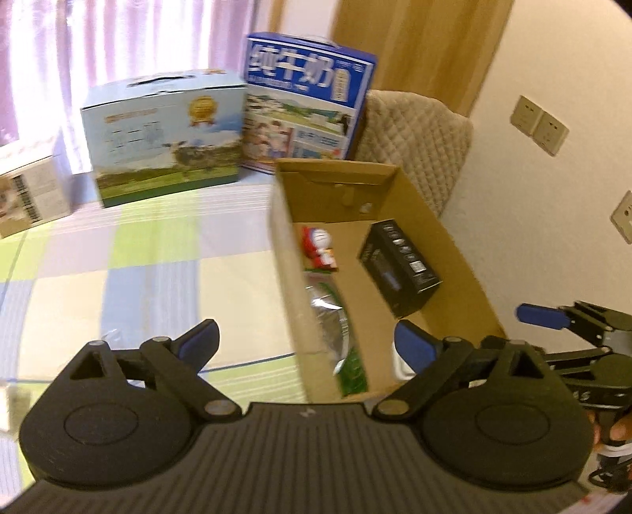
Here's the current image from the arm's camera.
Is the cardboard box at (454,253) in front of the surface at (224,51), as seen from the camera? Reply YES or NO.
YES.

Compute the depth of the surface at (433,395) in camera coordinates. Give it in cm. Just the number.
6.4

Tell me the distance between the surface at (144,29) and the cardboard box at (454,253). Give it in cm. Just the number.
141.3

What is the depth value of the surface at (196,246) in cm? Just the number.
44.3

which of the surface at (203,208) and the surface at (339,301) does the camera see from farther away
surface at (203,208)

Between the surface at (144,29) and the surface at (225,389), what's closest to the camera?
surface at (225,389)

